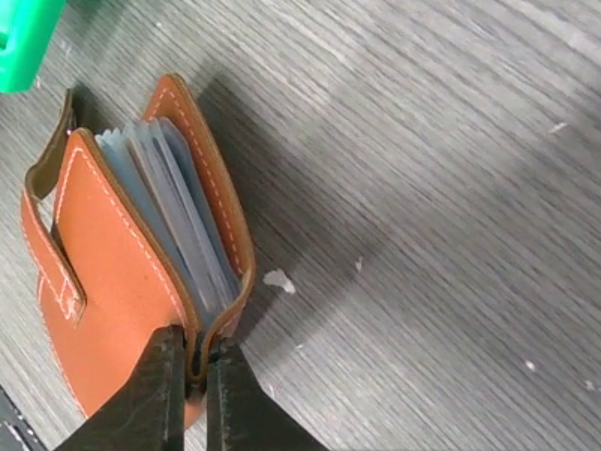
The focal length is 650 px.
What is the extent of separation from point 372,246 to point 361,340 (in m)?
0.03

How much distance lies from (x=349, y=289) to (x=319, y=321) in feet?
0.05

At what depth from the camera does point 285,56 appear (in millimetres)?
161

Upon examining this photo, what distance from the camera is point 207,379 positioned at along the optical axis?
10.8cm

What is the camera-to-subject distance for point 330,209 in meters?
0.17

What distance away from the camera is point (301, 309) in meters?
0.18

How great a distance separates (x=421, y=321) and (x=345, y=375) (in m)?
0.03

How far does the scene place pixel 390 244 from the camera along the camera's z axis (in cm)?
15.8

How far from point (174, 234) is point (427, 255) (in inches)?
2.28

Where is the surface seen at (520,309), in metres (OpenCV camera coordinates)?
(0.046, 0.018, 0.144)

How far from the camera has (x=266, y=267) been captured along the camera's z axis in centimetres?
18.3

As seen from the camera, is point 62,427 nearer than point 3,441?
Yes

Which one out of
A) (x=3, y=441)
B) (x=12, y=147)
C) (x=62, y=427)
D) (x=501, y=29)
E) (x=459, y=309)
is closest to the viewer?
(x=501, y=29)

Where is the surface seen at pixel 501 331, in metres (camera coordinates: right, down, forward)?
(0.043, 0.024, 0.148)

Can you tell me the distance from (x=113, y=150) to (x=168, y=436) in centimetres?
8.6

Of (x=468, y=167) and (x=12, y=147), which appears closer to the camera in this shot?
(x=468, y=167)

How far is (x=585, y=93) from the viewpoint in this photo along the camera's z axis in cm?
12.6

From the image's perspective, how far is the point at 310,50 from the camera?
0.16 m

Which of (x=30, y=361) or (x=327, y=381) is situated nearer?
(x=327, y=381)

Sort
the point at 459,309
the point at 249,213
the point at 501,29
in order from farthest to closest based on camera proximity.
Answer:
1. the point at 249,213
2. the point at 459,309
3. the point at 501,29

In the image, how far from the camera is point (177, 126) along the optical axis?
16.4 centimetres

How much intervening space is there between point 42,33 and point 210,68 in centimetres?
4.6

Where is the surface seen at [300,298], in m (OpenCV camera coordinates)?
(0.000, 0.020, 0.179)
